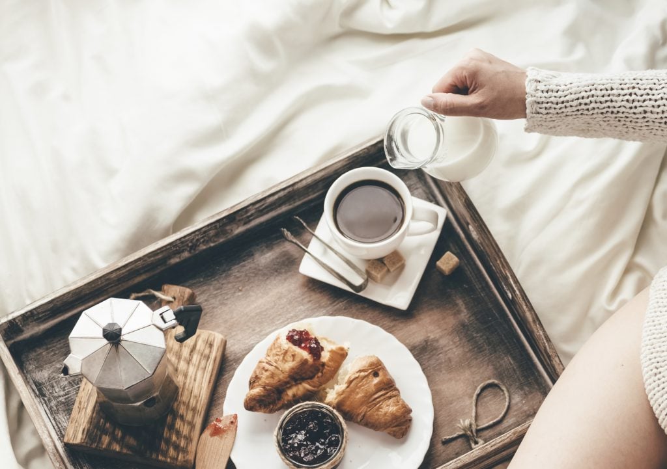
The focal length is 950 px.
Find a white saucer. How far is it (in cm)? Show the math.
Position in the image: (393, 281)
Edges: (299, 270), (429, 257)
Size in the image = √((429 - 299)² + (270 - 257)²) = 131 px
Real size ≈ 13.3 cm
Depth = focal length · real size / size in the image = 950 · 13.3 / 131 = 96.5 cm
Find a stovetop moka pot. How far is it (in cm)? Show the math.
Position in the image: (129, 356)
Edges: (127, 424), (131, 300)
Size in the image = √((131 - 127)² + (424 - 300)²) = 124 px
Real size ≈ 11.0 cm
Depth = focal length · real size / size in the image = 950 · 11.0 / 124 = 84.3 cm
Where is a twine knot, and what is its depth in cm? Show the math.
Position in the image: (471, 422)
Edges: (443, 443), (503, 385)
Size in the image = √((503 - 443)² + (443 - 385)²) = 83 px
Real size ≈ 8.0 cm
Depth = focal length · real size / size in the image = 950 · 8.0 / 83 = 91.6 cm
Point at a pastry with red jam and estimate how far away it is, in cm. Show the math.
Position in the image: (293, 371)
Edges: (243, 406), (333, 341)
Size in the image = √((333 - 243)² + (406 - 341)²) = 111 px
Real size ≈ 10.4 cm
Depth = focal length · real size / size in the image = 950 · 10.4 / 111 = 89.0 cm
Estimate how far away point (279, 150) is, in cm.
107.4
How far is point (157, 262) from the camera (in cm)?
96.9
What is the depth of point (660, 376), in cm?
80.6
